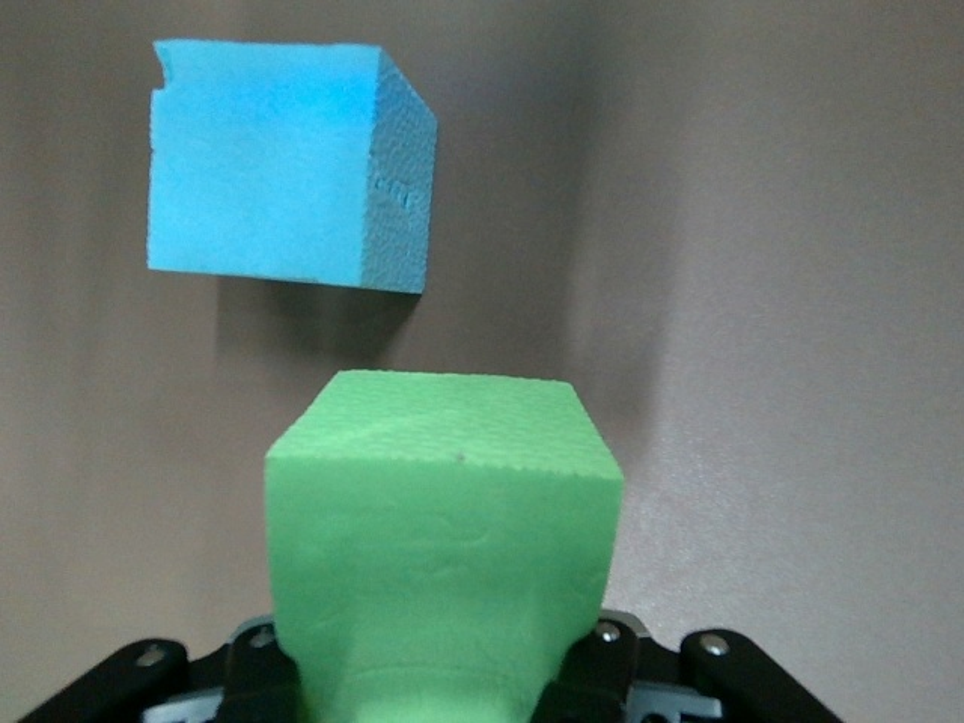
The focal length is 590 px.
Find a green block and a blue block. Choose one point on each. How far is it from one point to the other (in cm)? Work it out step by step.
Green block: pixel (443, 505), depth ≈ 9.4 cm
Blue block: pixel (292, 164), depth ≈ 14.5 cm
Offset across the image ≈ 8.3 cm
Depth offset = 14.5 − 9.4 = 5.1 cm
Distance = √(offset across the image² + depth offset²) = √(8.3² + 5.1²) = 9.7 cm
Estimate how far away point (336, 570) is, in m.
0.095
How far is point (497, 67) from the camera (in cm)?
19.4
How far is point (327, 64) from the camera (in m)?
0.142
